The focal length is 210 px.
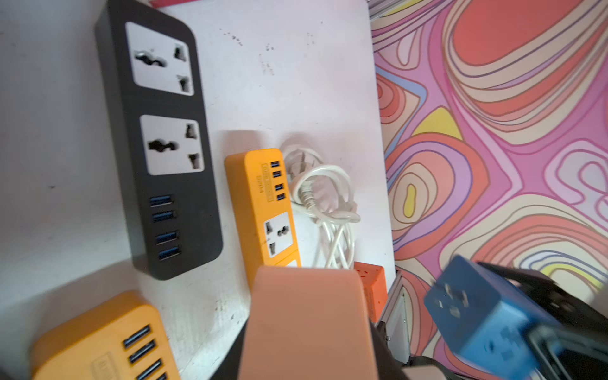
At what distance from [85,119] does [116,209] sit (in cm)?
5.4

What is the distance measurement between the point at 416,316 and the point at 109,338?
773 millimetres

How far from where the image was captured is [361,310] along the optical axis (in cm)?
6.3

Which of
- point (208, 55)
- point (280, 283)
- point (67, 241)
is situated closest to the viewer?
point (280, 283)

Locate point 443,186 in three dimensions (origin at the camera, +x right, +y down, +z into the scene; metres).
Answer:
(0.369, -0.002, 0.568)

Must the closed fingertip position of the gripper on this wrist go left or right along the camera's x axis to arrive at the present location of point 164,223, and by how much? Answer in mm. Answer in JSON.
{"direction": "left", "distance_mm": 88}

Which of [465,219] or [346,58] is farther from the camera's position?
[465,219]

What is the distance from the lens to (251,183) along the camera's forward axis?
0.19 m

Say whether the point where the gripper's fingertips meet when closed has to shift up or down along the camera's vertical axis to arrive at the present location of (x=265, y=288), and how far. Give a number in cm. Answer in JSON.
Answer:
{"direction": "up", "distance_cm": 2.1}

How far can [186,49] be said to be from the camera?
0.484 feet

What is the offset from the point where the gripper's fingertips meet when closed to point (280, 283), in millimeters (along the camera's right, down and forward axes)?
(-8, -21, -27)

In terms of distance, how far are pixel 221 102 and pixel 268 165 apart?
7.1 cm

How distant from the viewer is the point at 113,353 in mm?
111

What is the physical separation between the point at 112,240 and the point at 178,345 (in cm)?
8.9

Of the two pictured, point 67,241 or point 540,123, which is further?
point 540,123

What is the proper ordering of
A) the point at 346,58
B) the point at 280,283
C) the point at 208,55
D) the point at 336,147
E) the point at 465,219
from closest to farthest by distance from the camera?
1. the point at 280,283
2. the point at 208,55
3. the point at 336,147
4. the point at 346,58
5. the point at 465,219

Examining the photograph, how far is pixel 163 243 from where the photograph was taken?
0.13 metres

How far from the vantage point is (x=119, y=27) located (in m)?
0.12

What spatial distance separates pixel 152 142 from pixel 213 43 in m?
0.12

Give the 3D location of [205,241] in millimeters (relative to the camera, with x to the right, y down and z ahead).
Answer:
(-71, 36, 151)

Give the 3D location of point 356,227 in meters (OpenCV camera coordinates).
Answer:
(0.101, 0.075, 0.421)

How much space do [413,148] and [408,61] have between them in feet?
0.72

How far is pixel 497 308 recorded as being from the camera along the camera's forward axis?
158 mm

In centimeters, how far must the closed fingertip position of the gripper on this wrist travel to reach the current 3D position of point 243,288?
13.6

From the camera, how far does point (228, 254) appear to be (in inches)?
7.83

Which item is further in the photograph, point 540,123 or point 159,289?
point 540,123

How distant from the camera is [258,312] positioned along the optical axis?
0.06 metres
